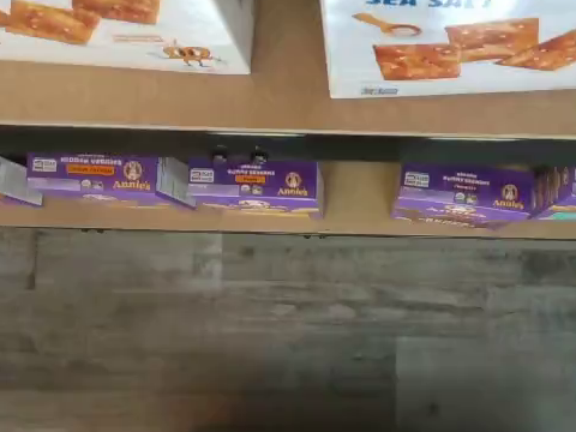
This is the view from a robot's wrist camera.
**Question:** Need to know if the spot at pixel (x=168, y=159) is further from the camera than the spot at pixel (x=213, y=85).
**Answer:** yes

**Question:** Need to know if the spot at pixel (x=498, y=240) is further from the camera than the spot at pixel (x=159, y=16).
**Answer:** yes

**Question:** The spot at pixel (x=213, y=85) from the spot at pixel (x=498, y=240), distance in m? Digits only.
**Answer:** 0.763

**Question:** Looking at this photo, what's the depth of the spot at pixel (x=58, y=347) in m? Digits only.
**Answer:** 1.039

